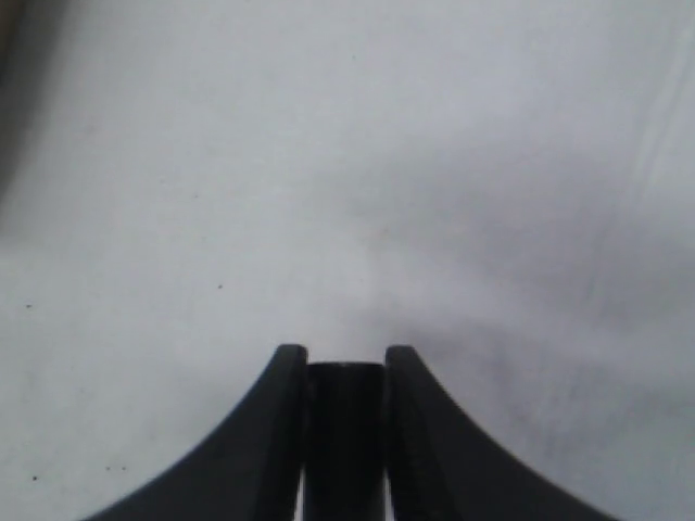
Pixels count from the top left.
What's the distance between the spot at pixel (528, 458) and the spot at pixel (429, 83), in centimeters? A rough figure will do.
13 centimeters or so.

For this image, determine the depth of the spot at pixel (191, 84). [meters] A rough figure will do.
Roughly 0.18 meters.

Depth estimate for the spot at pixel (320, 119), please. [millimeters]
About 180 millimeters.

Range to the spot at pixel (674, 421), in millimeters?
It's about 180 millimeters away.

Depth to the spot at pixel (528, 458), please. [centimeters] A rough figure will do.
I'd say 18 centimeters.

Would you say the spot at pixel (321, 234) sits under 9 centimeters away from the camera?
nope

